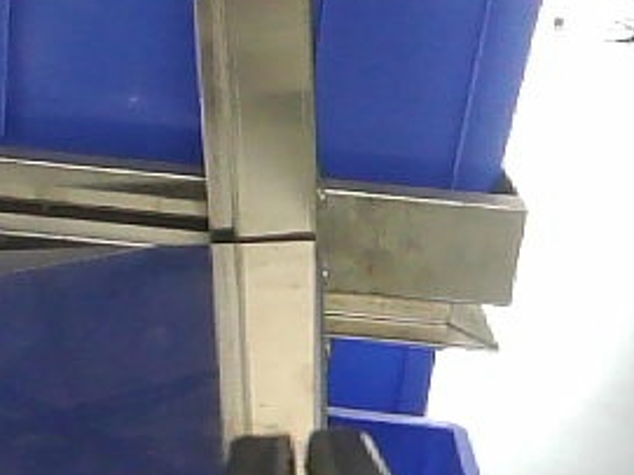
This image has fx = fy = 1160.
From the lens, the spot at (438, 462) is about 49.6 in away.
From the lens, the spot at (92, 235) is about 26.6 in away.
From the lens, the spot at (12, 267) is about 24.7 in away.
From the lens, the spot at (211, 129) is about 25.0 in away.
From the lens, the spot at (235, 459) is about 4.7 in away.
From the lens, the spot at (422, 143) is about 29.2 in away.
